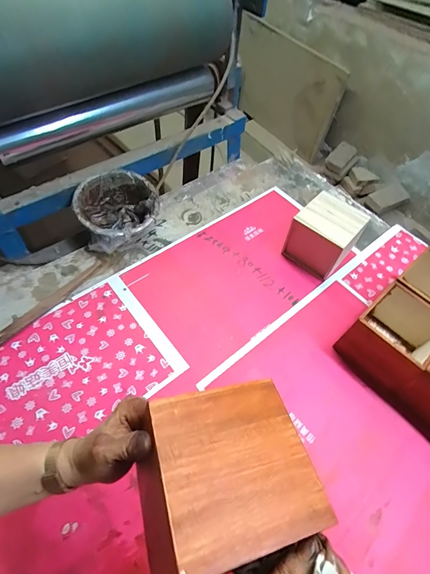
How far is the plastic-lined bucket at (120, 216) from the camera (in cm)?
79.2
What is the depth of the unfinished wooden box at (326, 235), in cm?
73.7
